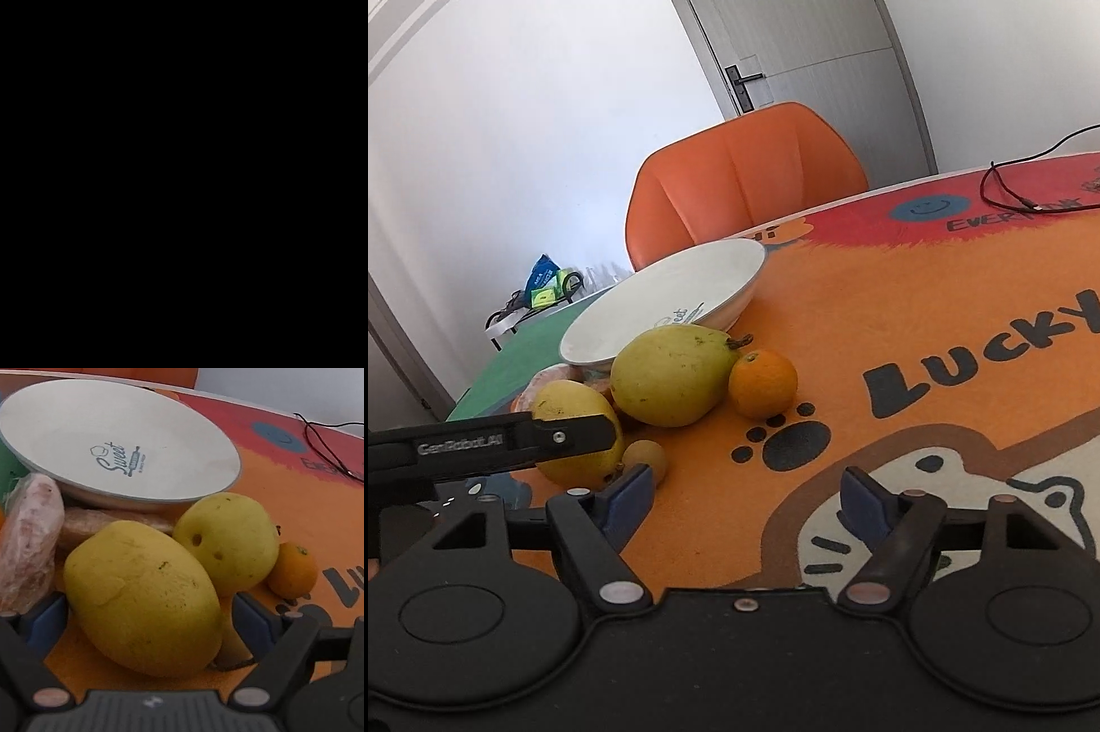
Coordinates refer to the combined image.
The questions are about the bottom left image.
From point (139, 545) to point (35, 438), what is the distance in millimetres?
173

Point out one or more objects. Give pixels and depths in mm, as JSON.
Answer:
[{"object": "yellow mango", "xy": [144, 599], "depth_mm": 124}, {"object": "white bowl", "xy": [116, 448], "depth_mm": 292}]

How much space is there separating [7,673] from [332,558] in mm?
289

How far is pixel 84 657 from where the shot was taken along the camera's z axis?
0.16m

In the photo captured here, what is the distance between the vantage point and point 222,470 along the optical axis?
27.1cm

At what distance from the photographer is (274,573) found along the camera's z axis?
22.1cm

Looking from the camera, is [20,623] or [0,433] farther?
[0,433]

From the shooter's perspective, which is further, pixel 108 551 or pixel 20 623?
pixel 108 551

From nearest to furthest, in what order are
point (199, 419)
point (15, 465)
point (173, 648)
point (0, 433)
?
point (173, 648) → point (0, 433) → point (15, 465) → point (199, 419)

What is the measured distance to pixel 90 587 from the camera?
12.7cm

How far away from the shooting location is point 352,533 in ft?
1.12

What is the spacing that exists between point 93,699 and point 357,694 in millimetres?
54

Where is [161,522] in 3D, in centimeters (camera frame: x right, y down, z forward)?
(-1.3, -1.6, 20.5)

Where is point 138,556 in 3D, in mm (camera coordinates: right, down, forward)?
(-16, 3, 129)

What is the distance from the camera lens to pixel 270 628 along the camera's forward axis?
112mm

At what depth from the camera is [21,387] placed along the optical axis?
34.9 centimetres

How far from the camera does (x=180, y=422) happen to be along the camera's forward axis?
1.064ft

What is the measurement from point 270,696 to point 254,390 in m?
1.49
